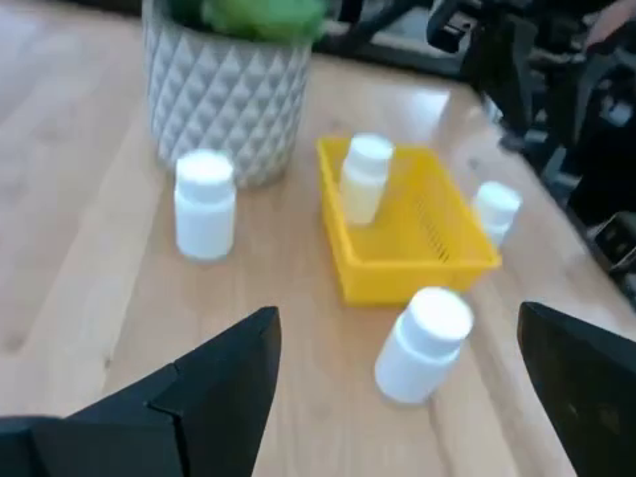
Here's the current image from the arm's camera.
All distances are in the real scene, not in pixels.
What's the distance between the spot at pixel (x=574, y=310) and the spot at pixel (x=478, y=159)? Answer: ~24.2 cm
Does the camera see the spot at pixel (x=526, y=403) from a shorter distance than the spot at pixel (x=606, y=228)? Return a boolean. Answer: true
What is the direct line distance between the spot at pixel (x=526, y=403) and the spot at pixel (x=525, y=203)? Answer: ~26.5 cm
